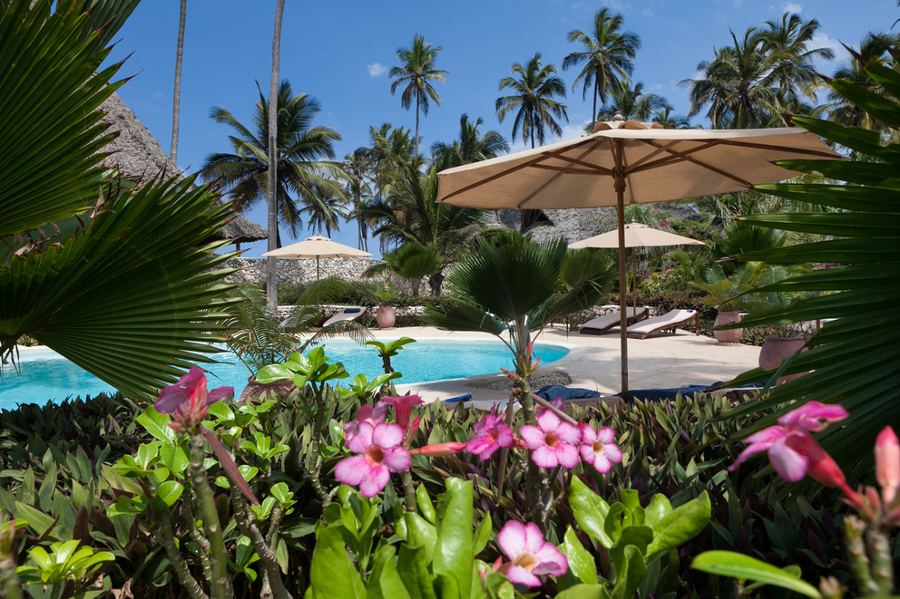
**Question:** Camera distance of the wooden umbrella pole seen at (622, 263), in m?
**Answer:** Close to 5.12 m.

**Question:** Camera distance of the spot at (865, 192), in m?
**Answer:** Close to 2.13 m.

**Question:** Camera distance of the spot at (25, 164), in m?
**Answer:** Close to 2.68 m.

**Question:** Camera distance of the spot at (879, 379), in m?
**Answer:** Close to 2.14 m.

